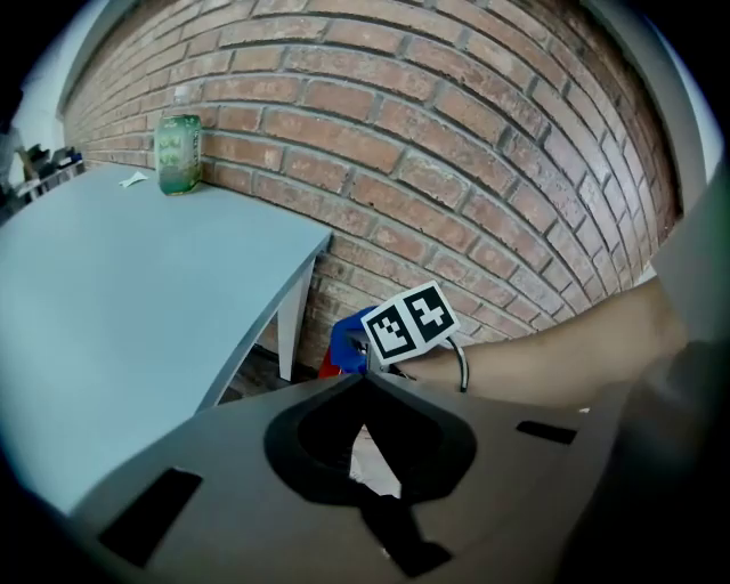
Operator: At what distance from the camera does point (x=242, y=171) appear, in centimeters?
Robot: 25.3 cm
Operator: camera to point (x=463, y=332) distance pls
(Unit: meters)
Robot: 0.430 m
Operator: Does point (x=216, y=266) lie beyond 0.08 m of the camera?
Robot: Yes
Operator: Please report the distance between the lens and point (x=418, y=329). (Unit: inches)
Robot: 6.6 in
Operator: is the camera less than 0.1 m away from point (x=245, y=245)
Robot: No
